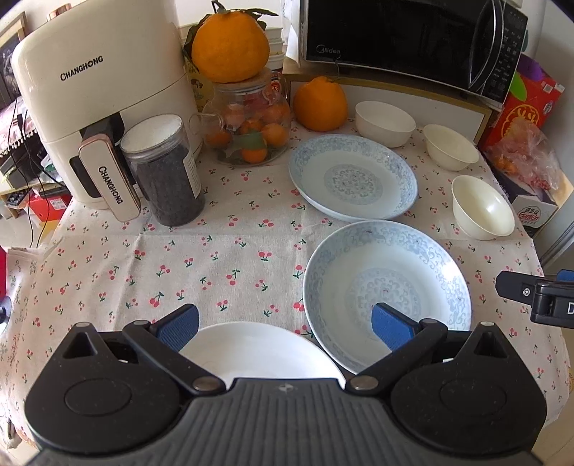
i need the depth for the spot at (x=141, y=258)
About 28.6 cm from the camera.
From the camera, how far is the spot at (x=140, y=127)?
About 24.5 cm.
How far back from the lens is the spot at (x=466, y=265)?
I'd say 28.6 cm.
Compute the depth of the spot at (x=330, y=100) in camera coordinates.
Roughly 38.6 cm from the viewpoint.
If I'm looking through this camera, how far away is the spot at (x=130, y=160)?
The camera is 23.0 cm from the spot at (x=130, y=160).
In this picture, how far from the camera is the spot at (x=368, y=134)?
I'd say 40.2 cm.
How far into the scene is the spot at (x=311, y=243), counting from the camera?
30.0 cm from the camera.
